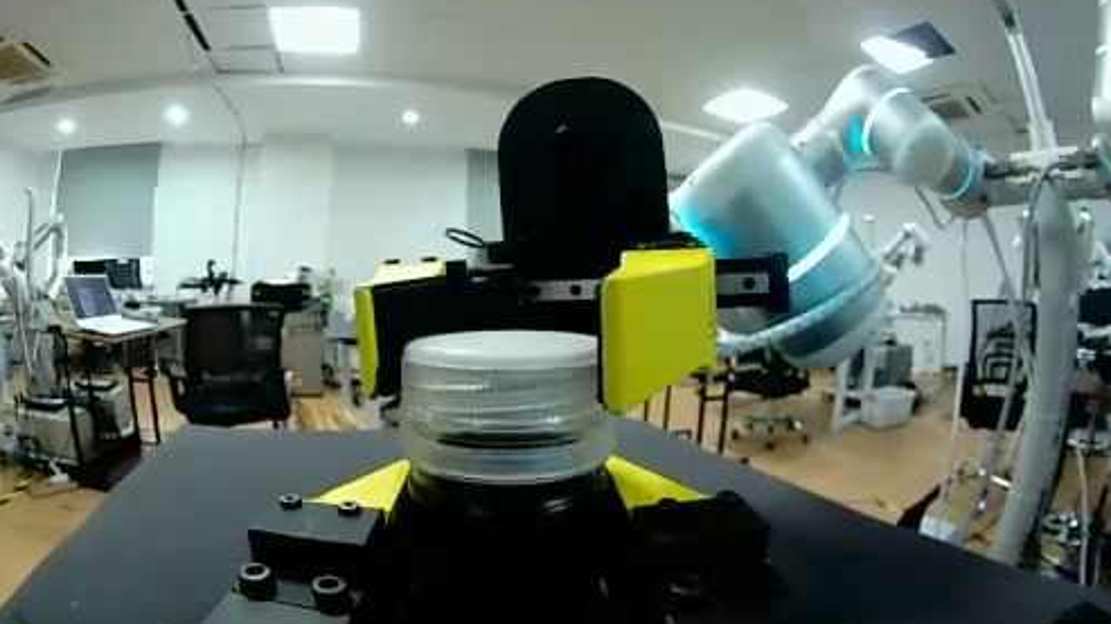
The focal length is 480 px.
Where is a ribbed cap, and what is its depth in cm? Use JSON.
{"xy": [505, 402], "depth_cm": 8.4}
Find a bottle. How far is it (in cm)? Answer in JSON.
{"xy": [505, 620], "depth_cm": 7.4}
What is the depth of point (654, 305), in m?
0.101
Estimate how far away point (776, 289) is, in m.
0.136
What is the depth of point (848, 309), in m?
0.257
